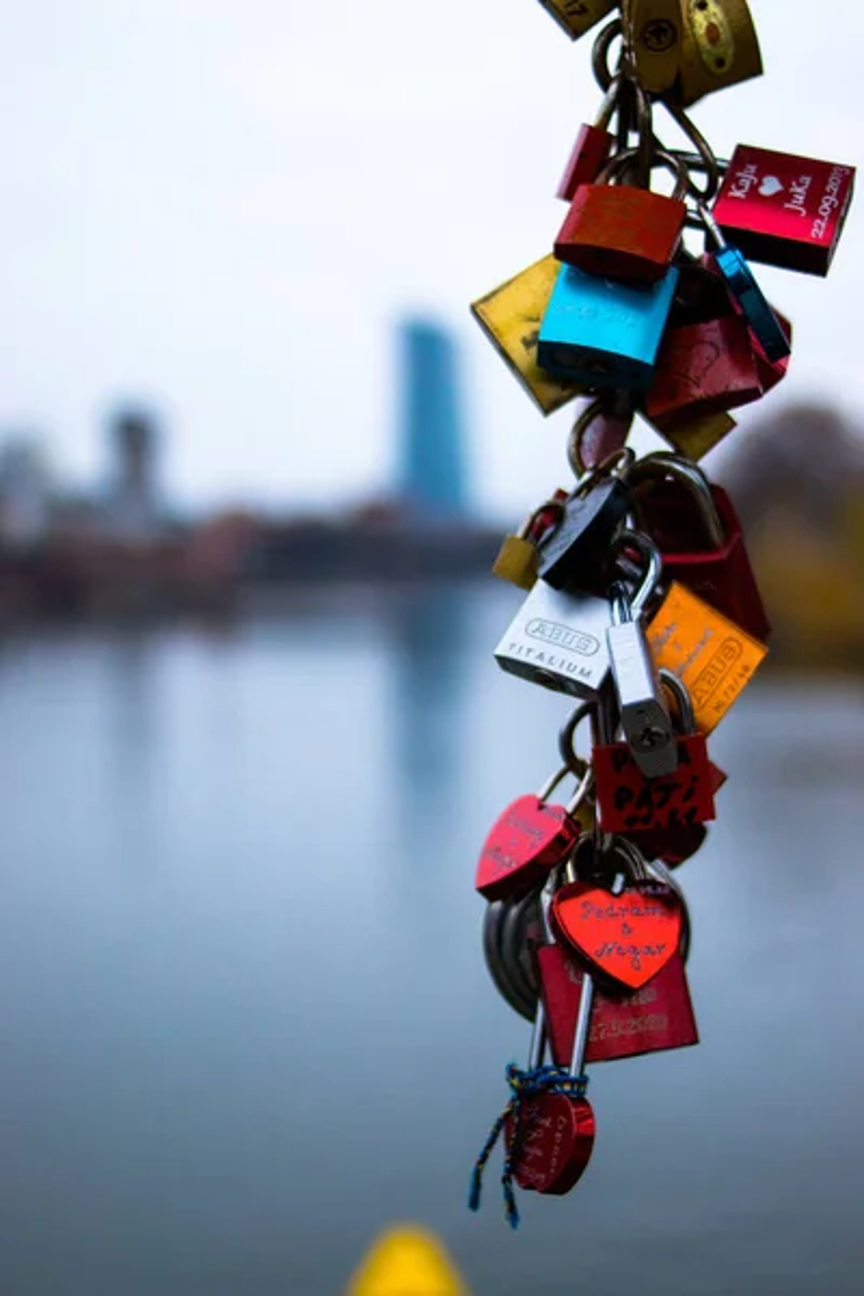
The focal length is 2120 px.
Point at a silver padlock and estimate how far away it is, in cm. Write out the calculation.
Location: (640, 692)
Edges: (614, 586), (659, 776)
Size in pixels = sqrt((659 - 614)**2 + (776 - 586)**2) = 195 px
Physical size ~ 5.6 cm
Distance = focal length * physical size / size in pixels = 2120 * 5.6 / 195 = 60.9 cm
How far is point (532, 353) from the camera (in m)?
0.665
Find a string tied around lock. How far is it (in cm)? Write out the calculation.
Location: (513, 1139)
Edges: (478, 1208), (549, 1065)
Size in pixels = sqrt((549 - 478)**2 + (1208 - 1065)**2) = 160 px
Physical size ~ 4.6 cm
Distance = focal length * physical size / size in pixels = 2120 * 4.6 / 160 = 61.0 cm
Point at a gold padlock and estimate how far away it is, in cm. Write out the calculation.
Location: (523, 331)
Edges: (515, 275), (545, 413)
Size in pixels = sqrt((545 - 515)**2 + (413 - 275)**2) = 141 px
Physical size ~ 4.5 cm
Distance = focal length * physical size / size in pixels = 2120 * 4.5 / 141 = 67.7 cm
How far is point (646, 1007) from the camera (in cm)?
63.2
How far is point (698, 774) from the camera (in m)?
0.627
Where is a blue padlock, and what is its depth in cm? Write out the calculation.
Location: (746, 292)
Edges: (700, 204), (783, 359)
Size in pixels = sqrt((783 - 700)**2 + (359 - 204)**2) = 176 px
Physical size ~ 5.2 cm
Distance = focal length * physical size / size in pixels = 2120 * 5.2 / 176 = 62.6 cm
